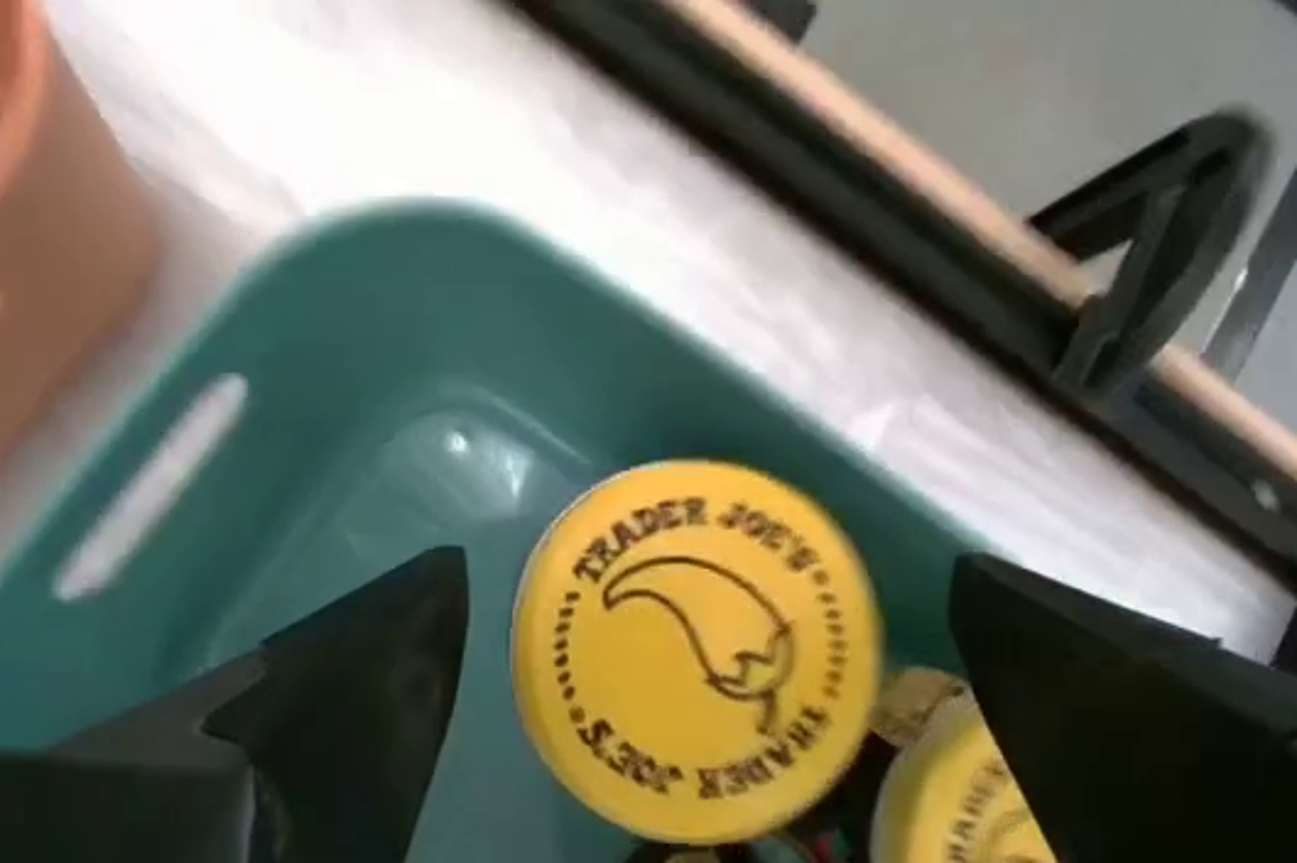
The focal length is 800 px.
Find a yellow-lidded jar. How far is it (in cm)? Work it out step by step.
Location: (697, 616)
Edges: (513, 653), (881, 653)
Size in the image = 881 - 513 = 368 px
Real size ~ 4.9 cm
Depth = focal length * real size / size in the image = 800 * 4.9 / 368 = 10.7 cm
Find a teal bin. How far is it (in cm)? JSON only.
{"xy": [430, 376], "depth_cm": 19.4}
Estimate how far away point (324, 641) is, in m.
0.07
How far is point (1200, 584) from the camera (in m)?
0.24
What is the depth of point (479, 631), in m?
0.20
